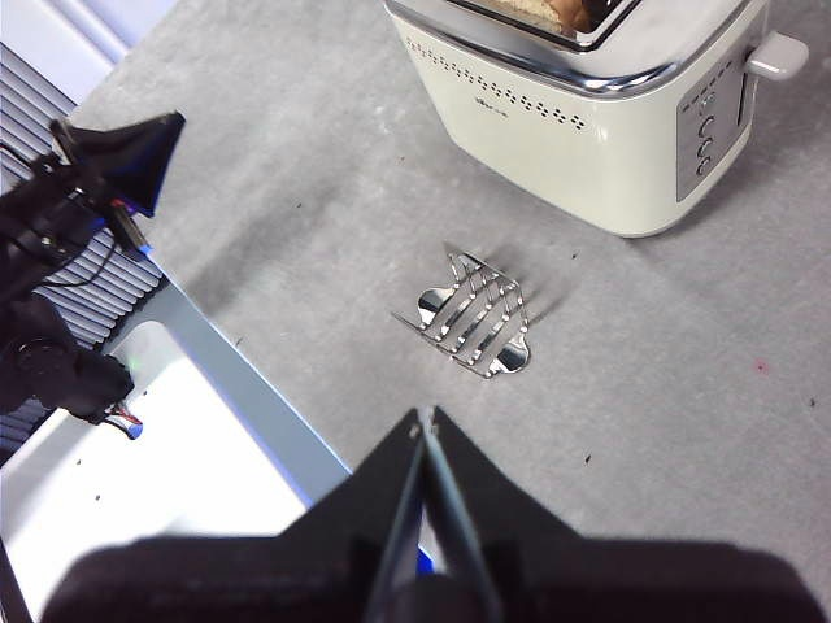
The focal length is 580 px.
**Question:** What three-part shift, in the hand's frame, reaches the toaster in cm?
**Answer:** right 10.7, up 5.4, forward 24.6

